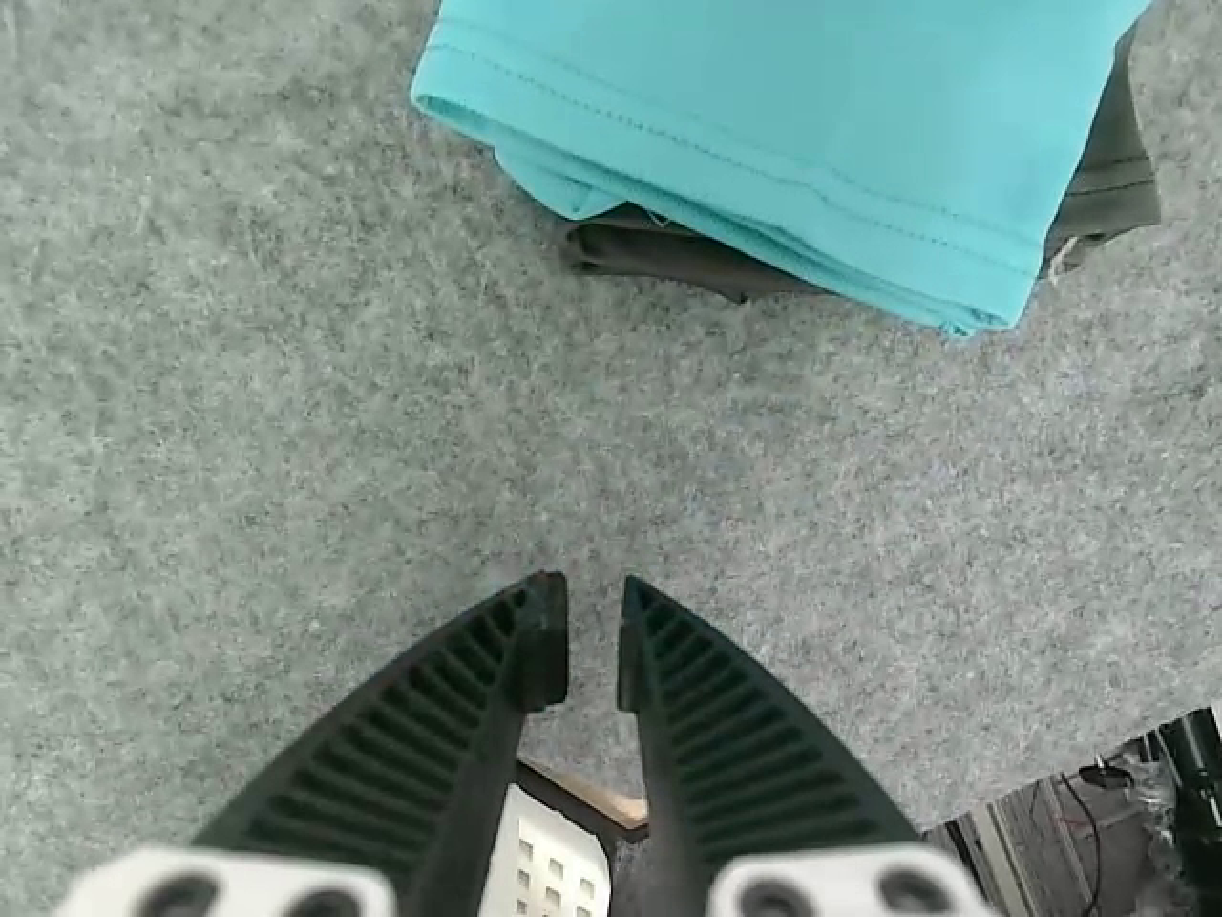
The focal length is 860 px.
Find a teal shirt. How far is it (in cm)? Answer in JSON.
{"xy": [802, 115], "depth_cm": 18.2}
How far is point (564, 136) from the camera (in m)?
0.18
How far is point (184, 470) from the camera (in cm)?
23.3
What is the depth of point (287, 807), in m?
0.09
